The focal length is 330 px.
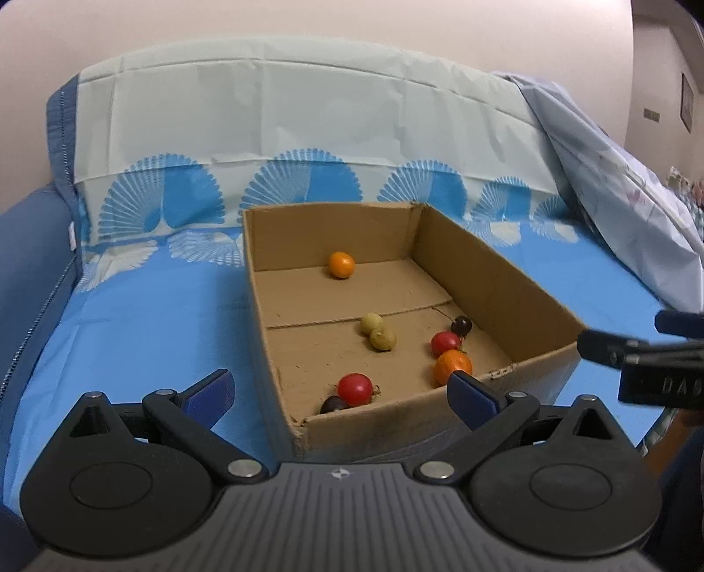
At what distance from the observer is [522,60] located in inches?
32.12

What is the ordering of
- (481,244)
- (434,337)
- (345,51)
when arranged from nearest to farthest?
(434,337)
(481,244)
(345,51)

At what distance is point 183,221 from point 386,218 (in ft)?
1.30

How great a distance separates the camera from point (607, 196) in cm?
73.2

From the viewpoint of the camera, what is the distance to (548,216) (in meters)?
0.93

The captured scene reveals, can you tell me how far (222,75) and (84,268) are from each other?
0.47 meters

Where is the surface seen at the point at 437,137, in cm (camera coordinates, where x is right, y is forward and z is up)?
(23.1, 71.2, 38.2)

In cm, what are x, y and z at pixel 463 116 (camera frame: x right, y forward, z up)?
(30.9, 71.4, 45.7)

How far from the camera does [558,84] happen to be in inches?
34.21

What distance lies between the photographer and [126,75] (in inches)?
16.99

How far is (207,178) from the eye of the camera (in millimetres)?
574

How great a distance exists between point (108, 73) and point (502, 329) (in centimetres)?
82.6

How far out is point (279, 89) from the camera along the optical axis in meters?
0.56

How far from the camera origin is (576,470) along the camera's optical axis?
0.161 ft

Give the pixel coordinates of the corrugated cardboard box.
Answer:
(497, 272)

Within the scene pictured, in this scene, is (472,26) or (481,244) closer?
(481,244)

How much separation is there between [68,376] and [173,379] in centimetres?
15.4

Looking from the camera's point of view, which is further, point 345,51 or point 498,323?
point 345,51
